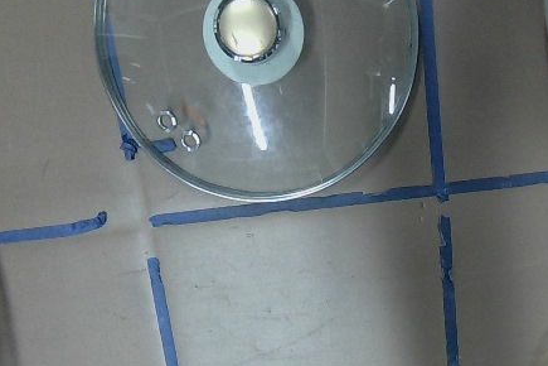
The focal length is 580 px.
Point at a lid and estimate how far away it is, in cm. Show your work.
Position in the image: (267, 72)
Edge pixels: (105, 82), (412, 82)
Size in pixels = 412 − 105 = 307 px
Real size ≈ 23.4 cm
Distance = focal length × real size / size in pixels = 580 × 23.4 / 307 = 44.2 cm
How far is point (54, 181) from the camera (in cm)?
46.2
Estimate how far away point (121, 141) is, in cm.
45.4
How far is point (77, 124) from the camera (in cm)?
45.1
